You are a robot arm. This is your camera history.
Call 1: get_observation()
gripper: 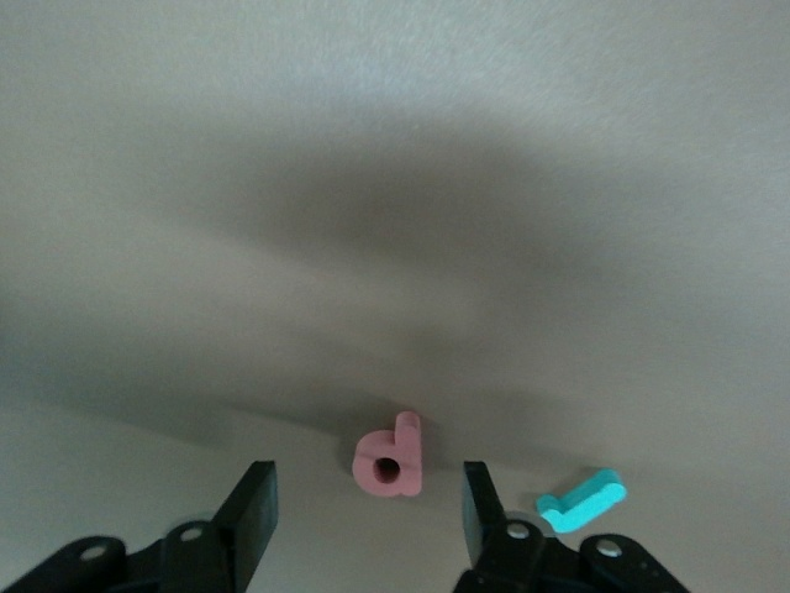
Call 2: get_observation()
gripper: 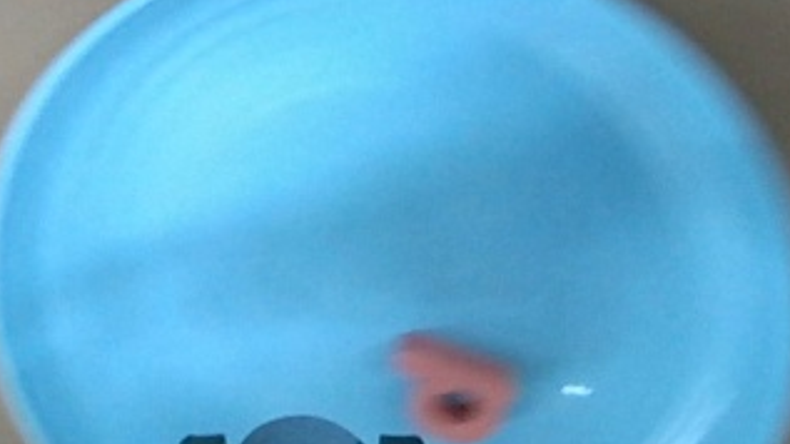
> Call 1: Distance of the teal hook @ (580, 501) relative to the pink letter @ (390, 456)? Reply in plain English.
About 7 centimeters.
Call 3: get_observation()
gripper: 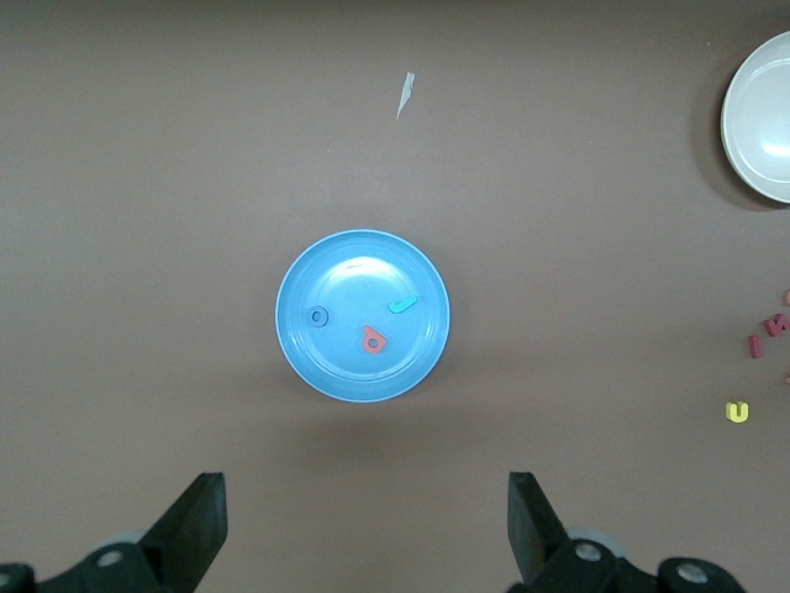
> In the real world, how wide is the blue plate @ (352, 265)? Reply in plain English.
About 20 centimeters across.
